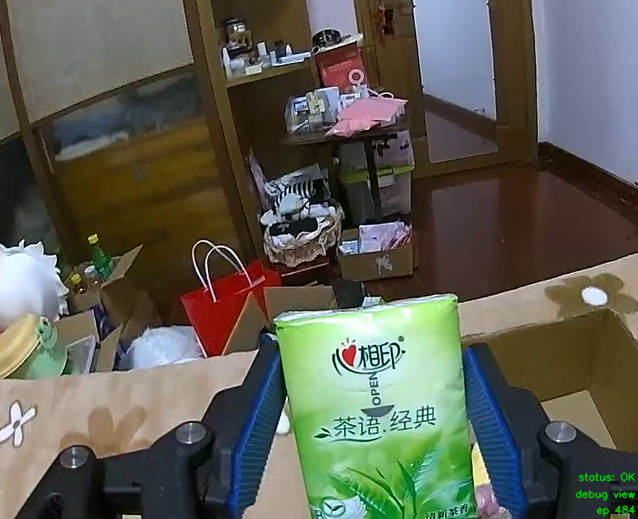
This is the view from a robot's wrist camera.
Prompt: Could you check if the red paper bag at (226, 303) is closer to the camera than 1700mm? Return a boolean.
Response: True

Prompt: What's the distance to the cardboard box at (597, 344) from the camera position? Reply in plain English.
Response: The cardboard box at (597, 344) lies at roughly 296mm from the camera.

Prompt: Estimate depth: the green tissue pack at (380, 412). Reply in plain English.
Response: Looking through the camera, the green tissue pack at (380, 412) is about 108mm away.

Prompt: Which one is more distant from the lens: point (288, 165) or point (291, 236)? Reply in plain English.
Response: Between point (291, 236) and point (288, 165), the one that lies farther from the camera is point (288, 165).

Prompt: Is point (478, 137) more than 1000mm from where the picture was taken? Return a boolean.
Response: True

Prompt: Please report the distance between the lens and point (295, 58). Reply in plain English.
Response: By my estimate, point (295, 58) is 1266mm from the camera.

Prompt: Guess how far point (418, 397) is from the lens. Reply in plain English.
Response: From the lens, point (418, 397) is about 107mm away.

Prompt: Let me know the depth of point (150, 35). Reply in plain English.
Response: Relative to the camera, point (150, 35) sits at a depth of 1054mm.

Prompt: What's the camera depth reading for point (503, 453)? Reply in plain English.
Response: Relative to the camera, point (503, 453) sits at a depth of 74mm.

